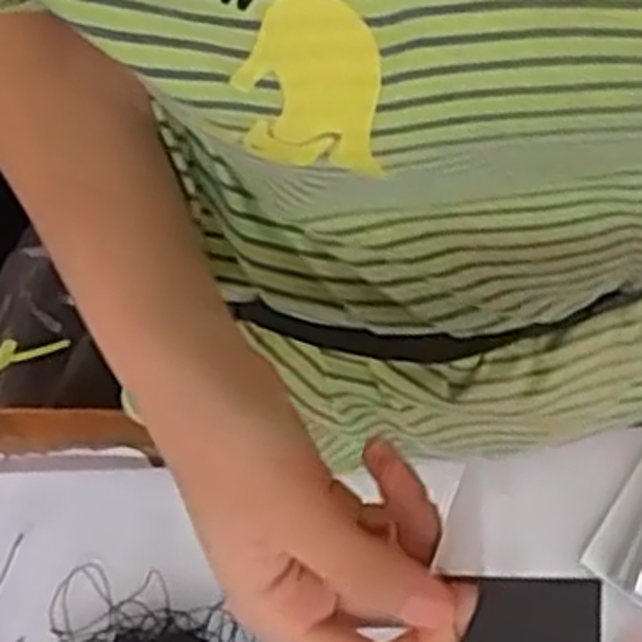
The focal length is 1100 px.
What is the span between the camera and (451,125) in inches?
11.32

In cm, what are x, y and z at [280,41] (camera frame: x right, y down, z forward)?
(-1.0, -6.7, 26.3)

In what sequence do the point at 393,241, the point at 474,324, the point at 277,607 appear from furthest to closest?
the point at 474,324 > the point at 393,241 > the point at 277,607

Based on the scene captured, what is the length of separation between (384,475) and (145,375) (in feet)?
0.27

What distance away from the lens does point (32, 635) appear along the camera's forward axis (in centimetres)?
55.7

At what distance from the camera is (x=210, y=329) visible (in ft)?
1.17

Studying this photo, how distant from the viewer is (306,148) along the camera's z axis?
290 millimetres

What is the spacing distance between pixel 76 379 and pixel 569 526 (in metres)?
0.37

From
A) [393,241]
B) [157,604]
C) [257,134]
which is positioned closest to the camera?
[257,134]

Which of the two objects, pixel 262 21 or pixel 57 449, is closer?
pixel 262 21

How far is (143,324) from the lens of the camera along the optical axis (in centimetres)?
34.2

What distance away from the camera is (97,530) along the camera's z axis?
1.861ft

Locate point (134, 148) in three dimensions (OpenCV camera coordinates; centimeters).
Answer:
(-6.7, -6.2, 39.5)

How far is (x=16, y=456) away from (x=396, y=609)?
1.081 ft

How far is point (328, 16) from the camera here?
0.26 m

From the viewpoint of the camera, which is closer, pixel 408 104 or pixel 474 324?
pixel 408 104

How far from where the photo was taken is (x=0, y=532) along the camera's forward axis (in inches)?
22.36

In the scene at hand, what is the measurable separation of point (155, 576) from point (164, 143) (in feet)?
0.81

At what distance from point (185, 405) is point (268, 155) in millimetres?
87

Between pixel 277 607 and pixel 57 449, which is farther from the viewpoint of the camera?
pixel 57 449

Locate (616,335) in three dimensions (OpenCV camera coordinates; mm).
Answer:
(125, 6, 468)

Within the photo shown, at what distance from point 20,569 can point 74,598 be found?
0.03 metres

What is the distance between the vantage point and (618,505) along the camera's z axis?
0.60 meters
